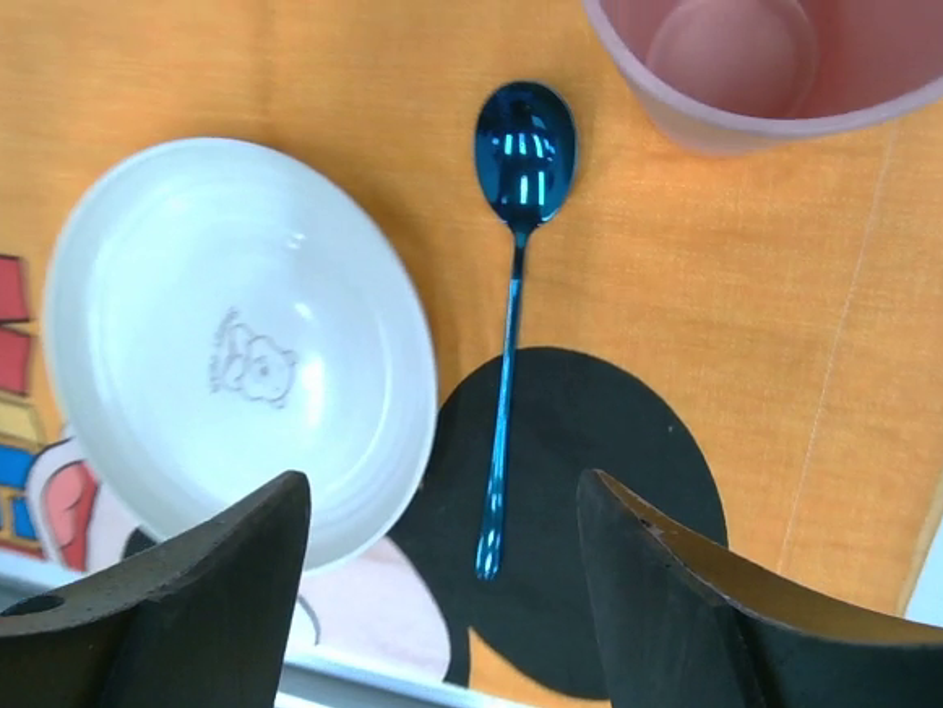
- Reading across the image the way English is read, which one comes earlier, the blue metallic spoon at pixel (507, 325) or the pink plastic cup at pixel (750, 65)?
= the blue metallic spoon
- Would pushing the pink plastic cup at pixel (750, 65) toward the blue metallic spoon at pixel (507, 325) send it rightward in this image?
= no
